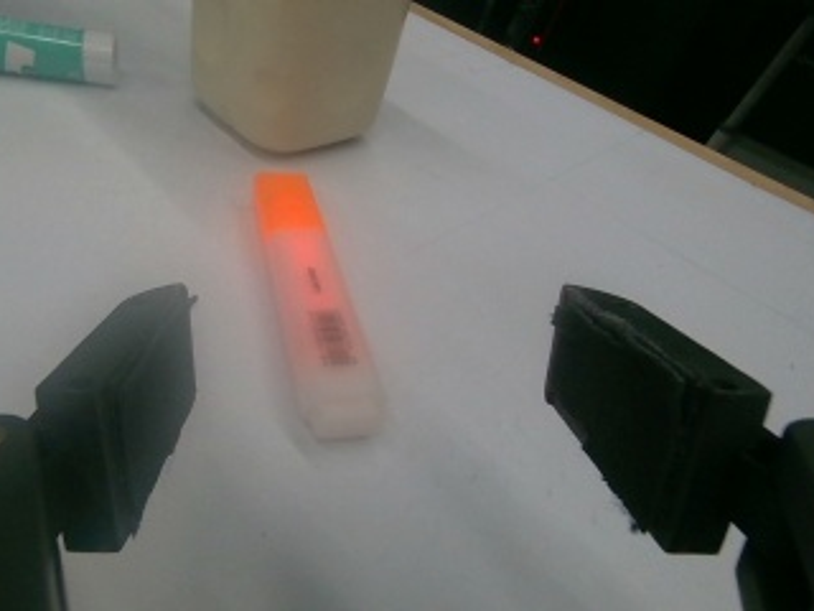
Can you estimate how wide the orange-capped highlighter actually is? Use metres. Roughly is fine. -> 0.02
